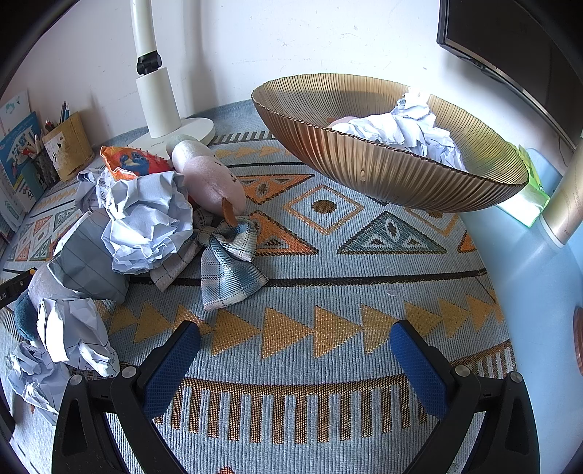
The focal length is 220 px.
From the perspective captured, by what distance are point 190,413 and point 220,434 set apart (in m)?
0.018

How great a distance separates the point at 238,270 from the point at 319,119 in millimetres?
202

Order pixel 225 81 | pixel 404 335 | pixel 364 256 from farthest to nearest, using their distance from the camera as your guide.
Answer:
pixel 225 81 → pixel 364 256 → pixel 404 335

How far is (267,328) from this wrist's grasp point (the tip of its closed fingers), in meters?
0.021

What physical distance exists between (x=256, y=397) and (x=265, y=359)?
0.068 ft

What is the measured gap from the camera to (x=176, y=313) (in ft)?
0.383

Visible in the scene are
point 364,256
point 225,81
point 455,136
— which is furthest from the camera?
point 225,81

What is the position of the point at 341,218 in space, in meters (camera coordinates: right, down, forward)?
(0.037, -0.025, 0.160)

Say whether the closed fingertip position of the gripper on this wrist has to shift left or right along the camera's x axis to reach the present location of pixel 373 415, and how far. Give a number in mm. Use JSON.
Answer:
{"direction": "right", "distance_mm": 39}

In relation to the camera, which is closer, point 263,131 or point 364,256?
point 364,256

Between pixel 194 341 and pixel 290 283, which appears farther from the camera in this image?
pixel 290 283

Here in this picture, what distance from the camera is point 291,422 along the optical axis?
8.3 cm

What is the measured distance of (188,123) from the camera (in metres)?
0.256

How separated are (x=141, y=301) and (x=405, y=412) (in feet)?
0.547

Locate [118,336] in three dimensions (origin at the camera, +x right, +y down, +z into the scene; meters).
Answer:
(-0.110, 0.054, 0.104)

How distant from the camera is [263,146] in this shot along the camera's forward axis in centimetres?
22.7

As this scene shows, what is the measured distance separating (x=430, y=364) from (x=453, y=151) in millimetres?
171

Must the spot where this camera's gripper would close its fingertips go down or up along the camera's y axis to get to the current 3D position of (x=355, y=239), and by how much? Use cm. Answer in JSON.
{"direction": "up", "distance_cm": 4.5}

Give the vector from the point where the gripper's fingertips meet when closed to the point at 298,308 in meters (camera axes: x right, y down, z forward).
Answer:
(0.003, -0.006, -0.009)

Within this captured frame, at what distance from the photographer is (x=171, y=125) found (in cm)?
23.7

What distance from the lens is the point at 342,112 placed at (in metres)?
0.232

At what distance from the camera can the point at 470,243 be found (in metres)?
0.144

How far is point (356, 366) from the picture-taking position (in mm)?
99

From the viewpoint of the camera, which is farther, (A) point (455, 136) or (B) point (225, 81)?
(B) point (225, 81)

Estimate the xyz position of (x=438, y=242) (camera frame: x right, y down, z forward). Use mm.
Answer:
(112, -8, 145)

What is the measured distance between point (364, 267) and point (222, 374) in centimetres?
10.3

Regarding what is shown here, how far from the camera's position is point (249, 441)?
0.076m
